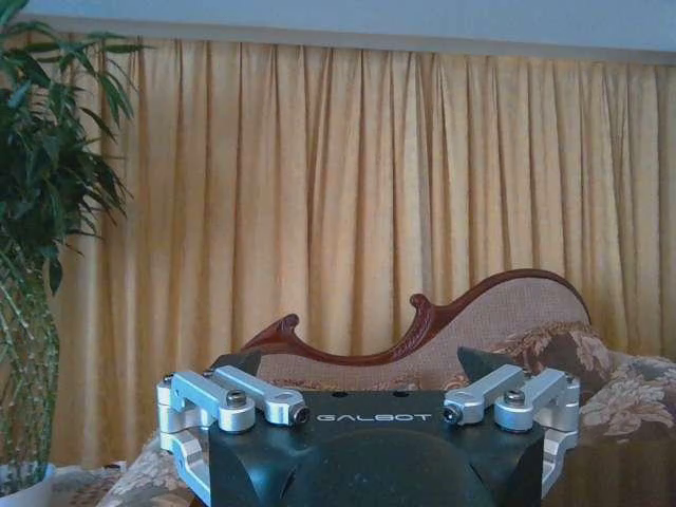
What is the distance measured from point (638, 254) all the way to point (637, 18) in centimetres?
132.4

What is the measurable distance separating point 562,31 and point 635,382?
5.602 ft

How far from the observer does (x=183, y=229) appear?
2.21 meters

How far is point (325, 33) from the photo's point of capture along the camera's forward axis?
2.21 metres

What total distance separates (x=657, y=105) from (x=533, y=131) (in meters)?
0.85

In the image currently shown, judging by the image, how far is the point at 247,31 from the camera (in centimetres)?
218.2

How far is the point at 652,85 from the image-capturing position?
2.58 m

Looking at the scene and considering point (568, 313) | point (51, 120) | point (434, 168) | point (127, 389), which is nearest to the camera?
point (51, 120)

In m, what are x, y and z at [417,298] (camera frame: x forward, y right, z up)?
(1.816, 0.338, -0.173)

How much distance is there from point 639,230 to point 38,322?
3158 millimetres

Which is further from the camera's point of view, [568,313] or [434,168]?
[434,168]

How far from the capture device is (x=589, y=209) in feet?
8.30

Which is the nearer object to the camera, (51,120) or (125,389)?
(51,120)

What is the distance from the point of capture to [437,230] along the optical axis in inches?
94.52

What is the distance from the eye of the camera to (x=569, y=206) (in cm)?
248.2

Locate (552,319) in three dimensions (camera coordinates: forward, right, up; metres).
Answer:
(1.778, 0.913, -0.261)

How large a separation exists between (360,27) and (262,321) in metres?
1.59

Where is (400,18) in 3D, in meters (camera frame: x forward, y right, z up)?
(1.976, 0.290, 1.150)

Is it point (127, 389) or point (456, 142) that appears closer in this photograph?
point (127, 389)

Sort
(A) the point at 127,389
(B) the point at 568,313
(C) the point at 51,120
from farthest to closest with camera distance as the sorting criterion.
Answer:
1. (A) the point at 127,389
2. (B) the point at 568,313
3. (C) the point at 51,120

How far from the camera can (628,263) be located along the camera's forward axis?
2.54m

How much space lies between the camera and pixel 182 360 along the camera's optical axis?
219.8cm

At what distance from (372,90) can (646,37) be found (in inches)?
55.97
